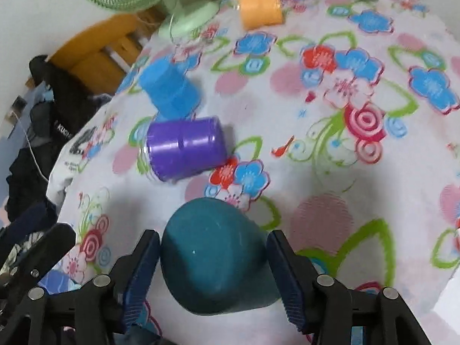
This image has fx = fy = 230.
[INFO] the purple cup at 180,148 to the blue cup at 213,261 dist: 14.9 cm
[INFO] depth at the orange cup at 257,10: 31.9 cm
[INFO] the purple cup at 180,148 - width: 8.0 cm
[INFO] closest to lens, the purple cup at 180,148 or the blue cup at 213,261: The blue cup
